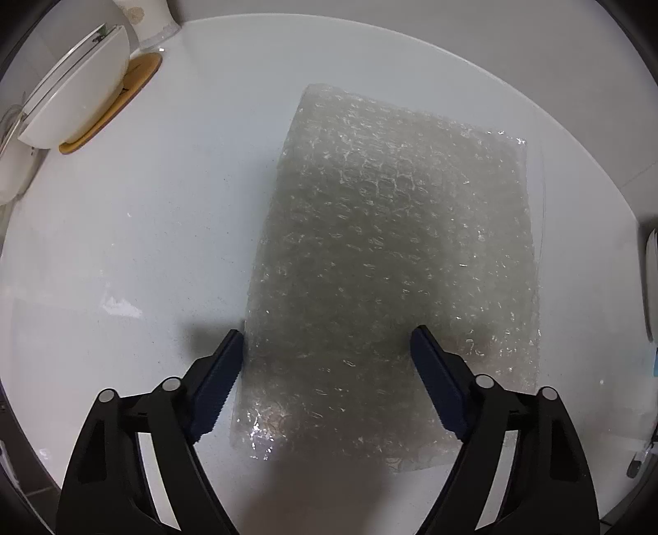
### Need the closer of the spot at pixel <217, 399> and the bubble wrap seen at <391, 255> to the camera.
the spot at pixel <217, 399>

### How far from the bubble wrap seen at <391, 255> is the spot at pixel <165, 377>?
14.6cm

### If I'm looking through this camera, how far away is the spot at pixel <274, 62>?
16.9cm

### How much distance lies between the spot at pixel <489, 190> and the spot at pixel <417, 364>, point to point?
12.5cm

